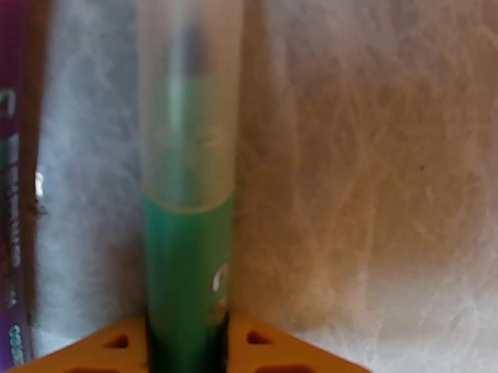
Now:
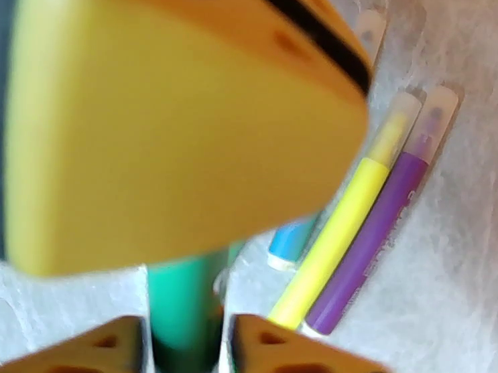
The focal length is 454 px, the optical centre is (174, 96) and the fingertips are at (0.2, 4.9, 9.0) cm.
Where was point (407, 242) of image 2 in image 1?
[71, 198]
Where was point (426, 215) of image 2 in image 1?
[91, 121]
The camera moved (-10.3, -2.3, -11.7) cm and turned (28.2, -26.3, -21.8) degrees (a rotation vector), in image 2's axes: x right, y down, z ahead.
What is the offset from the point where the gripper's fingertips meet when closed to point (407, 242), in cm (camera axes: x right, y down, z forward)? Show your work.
Match in image 1: (71, 198)
Lens distortion: too large to triangulate
Depth ≈ 18.3 cm
Right of the camera ≈ 11.0 cm
Down from the camera ≈ 6.9 cm
From the fingertips = (right, down, depth) - fingertips = (11.0, 6.9, 18.3) - (0.2, 4.9, 9.0) = (10.8, 2.0, 9.3) cm
Between the fingers? no
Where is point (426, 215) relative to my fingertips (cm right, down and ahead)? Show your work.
Match in image 1: (91, 121)
Lens distortion: too large to triangulate
Depth ≈ 18.3 cm
Right of the camera ≈ 11.9 cm
Down from the camera ≈ 5.7 cm
From the fingertips = (right, down, depth) - fingertips = (11.9, 5.7, 18.3) - (0.2, 4.9, 9.0) = (11.7, 0.8, 9.3) cm
Between the fingers? no
